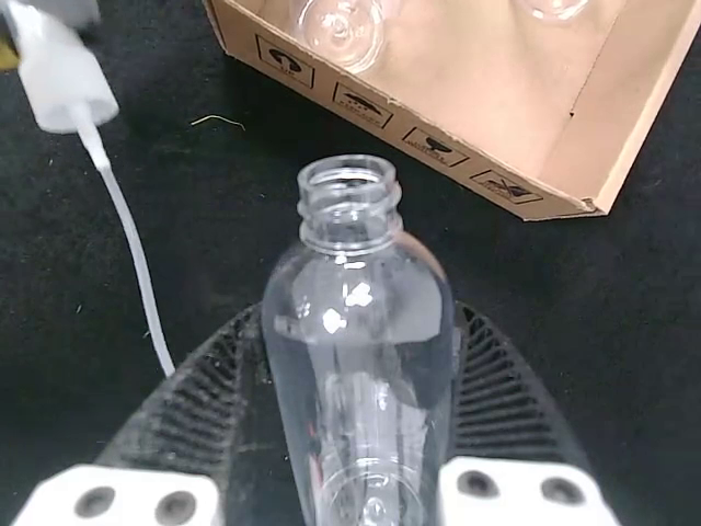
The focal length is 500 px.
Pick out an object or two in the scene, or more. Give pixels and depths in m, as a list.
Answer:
- cardboard box [438, 143]: 0.181 m

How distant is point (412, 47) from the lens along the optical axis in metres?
0.219

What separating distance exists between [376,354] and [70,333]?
6.13 inches

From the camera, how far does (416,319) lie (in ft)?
0.368

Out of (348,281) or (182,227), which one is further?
(182,227)

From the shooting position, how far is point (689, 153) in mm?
233

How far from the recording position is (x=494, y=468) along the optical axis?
78 millimetres

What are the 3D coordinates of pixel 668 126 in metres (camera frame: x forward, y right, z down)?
(0.232, 0.151, -0.061)

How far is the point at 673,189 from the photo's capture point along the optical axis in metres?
0.232

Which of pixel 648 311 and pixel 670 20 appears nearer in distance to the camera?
pixel 670 20

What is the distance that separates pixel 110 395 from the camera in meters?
0.209

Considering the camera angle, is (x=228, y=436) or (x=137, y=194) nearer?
(x=228, y=436)

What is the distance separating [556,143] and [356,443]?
17.2 centimetres

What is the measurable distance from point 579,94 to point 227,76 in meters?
0.157

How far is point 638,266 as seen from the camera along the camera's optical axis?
0.230 metres

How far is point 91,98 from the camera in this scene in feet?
0.471

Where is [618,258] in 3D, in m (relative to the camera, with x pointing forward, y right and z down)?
(0.229, 0.126, 0.000)

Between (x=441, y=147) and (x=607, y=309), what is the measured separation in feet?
0.375
